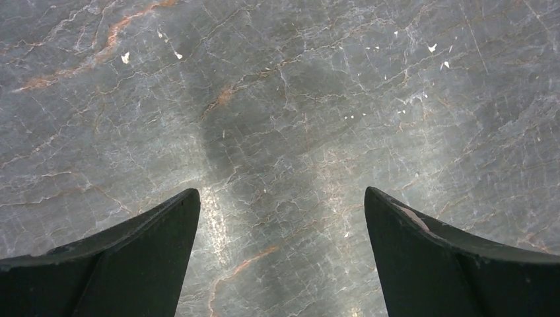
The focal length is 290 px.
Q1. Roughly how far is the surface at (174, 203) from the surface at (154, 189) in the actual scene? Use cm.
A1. 18.0 cm

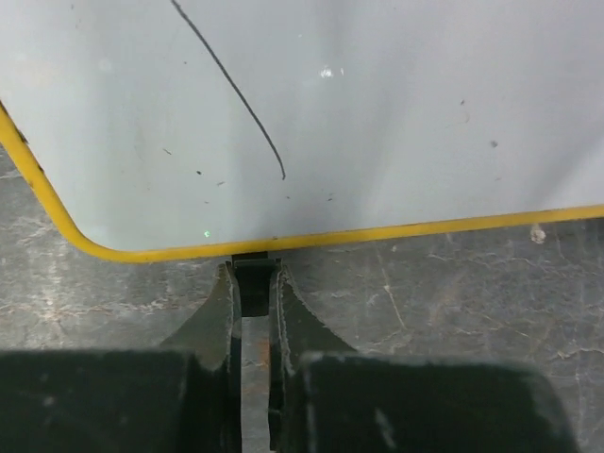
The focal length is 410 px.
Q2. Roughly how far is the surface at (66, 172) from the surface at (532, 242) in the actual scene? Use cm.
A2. 18.4 cm

